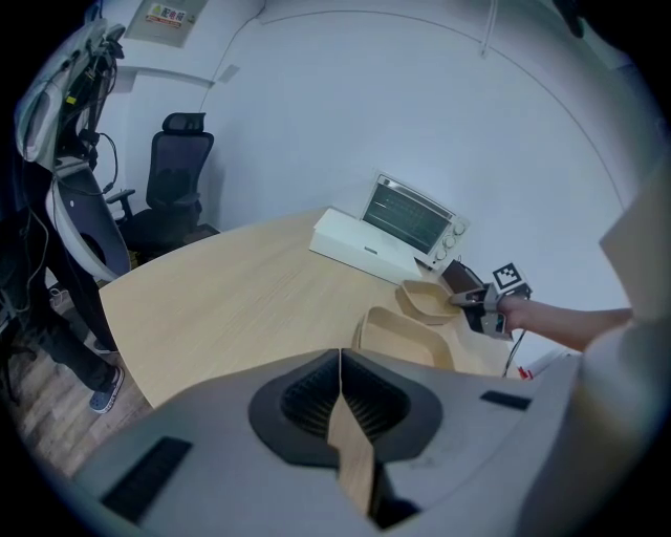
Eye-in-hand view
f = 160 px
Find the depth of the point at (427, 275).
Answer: Roughly 59.6 cm.
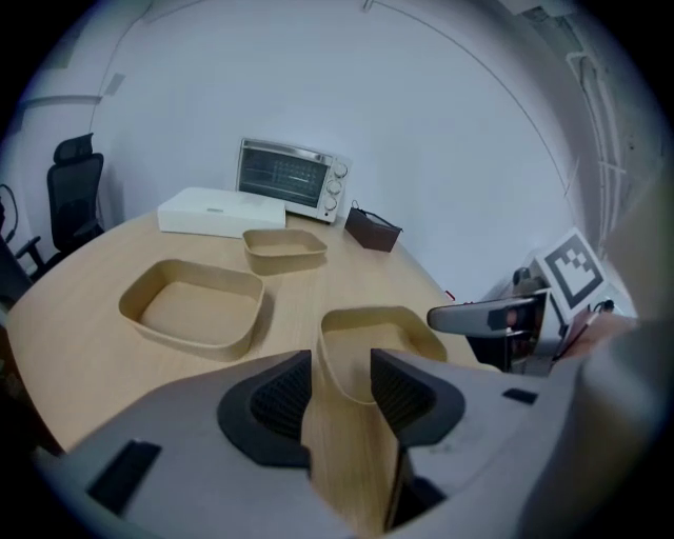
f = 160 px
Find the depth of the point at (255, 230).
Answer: Roughly 30.7 cm.
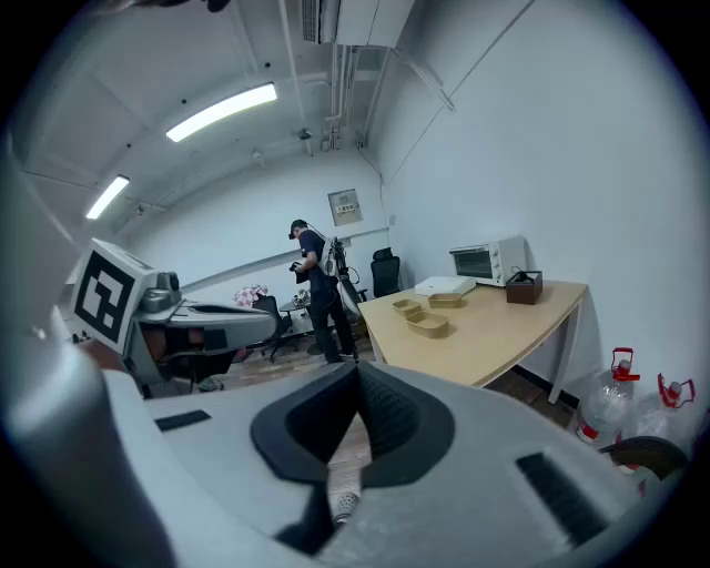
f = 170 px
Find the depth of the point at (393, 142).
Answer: Roughly 183.8 cm.
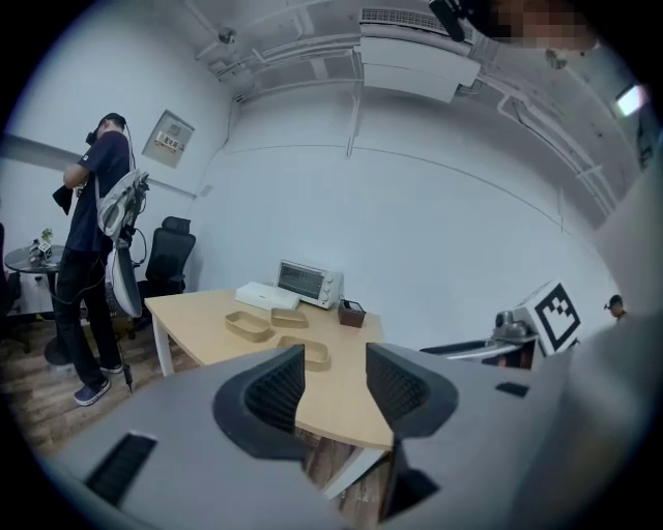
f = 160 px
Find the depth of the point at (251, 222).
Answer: Roughly 144.8 cm.
